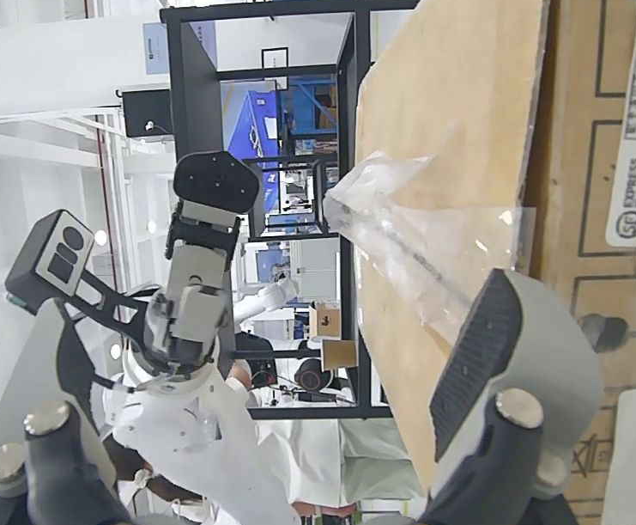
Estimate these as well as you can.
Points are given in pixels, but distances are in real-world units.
pixel column 586, row 114 to pixel column 493, row 451 straight line: 8.3 cm.
sensor-to-pixel column 522, row 431 distance: 7.5 cm.
depth of pixel column 586, row 114: 10.2 cm.
camera range to pixel column 571, row 16: 9.6 cm.
farthest of pixel column 493, row 451 and pixel column 481, row 302: Pixel column 481, row 302.
